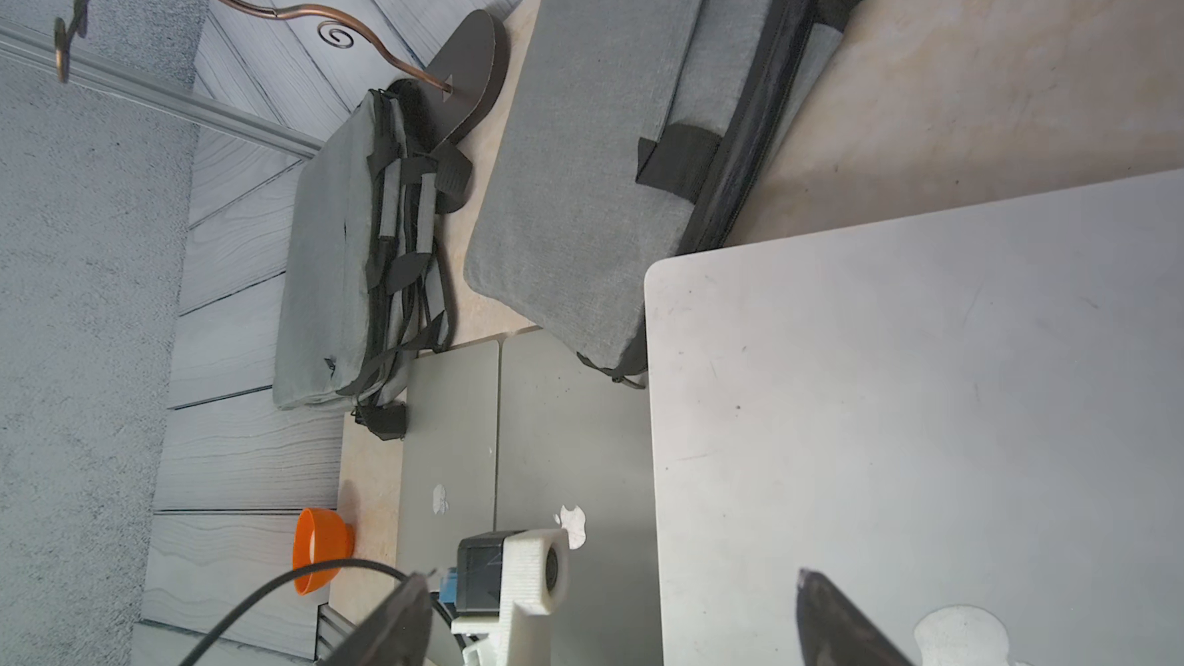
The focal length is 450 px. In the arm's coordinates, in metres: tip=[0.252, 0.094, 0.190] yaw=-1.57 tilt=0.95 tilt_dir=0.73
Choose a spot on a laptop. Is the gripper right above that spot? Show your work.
Laptop: pixel (953, 420)
Spot straight below the gripper: (804, 505)
Gap right in the image ~ 0.047 m
Gap up in the image ~ 0.030 m
Image right, in the arm's axes = (cos(yaw), sin(yaw)) = (cos(-1.57), sin(-1.57)) = (0.001, -1.000)
Image up, in the arm's axes = (-sin(yaw), cos(yaw)) = (1.000, 0.001)
Move = gap right * image right + gap up * image up = 0.047 * (0.001, -1.000) + 0.030 * (1.000, 0.001) = (0.030, -0.047) m
New position = tip + move = (0.252, 0.094) + (0.030, -0.047) = (0.282, 0.047) m
Length of the move = sqrt(0.030**2 + (-0.047)**2) = 0.056 m
Lined up (within 0.02 m)? 0.056 >= 0.02, so no
